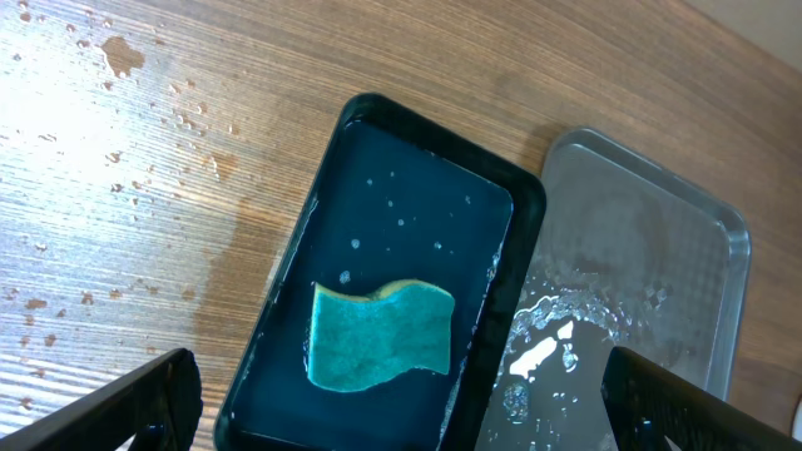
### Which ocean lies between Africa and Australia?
The Indian Ocean lies between Africa and Australia.

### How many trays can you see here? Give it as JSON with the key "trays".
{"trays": 2}

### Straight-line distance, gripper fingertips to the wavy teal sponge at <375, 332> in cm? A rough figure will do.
20

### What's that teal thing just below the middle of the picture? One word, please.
Sponge

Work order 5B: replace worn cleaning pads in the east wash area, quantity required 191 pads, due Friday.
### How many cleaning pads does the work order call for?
The work order calls for 191 pads.

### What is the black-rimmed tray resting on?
A wet wooden surface

